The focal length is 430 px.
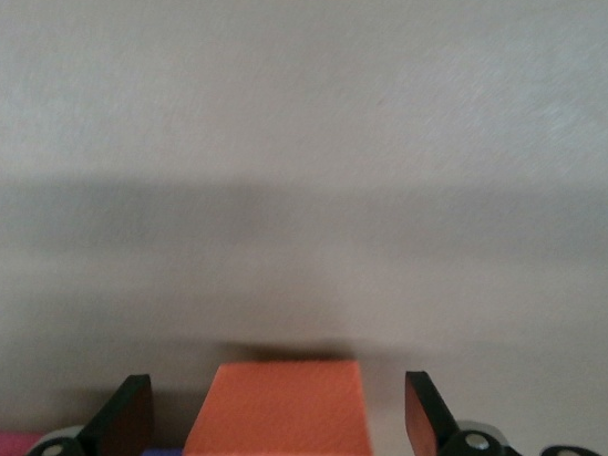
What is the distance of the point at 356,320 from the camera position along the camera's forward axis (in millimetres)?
184

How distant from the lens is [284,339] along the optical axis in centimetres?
18.7

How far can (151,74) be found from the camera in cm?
17.1

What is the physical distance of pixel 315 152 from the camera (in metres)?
0.173

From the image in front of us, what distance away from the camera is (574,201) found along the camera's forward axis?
17.2 cm

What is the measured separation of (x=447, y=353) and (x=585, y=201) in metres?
0.084

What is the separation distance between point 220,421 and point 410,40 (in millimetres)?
156

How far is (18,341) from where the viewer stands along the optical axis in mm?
192

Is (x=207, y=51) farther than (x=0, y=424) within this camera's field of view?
No

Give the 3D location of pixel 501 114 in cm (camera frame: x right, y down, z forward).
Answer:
(7.8, -4.5, 16.8)

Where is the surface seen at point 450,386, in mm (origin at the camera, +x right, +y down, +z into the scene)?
(64, 70, 187)

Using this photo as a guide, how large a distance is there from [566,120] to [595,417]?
13.1cm

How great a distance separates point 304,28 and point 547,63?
0.315 ft

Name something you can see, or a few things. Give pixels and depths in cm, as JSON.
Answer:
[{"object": "orange block", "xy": [280, 416], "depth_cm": 14.5}]

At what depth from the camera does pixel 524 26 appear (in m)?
0.162

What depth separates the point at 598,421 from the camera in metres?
0.187

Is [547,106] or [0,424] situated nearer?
[547,106]
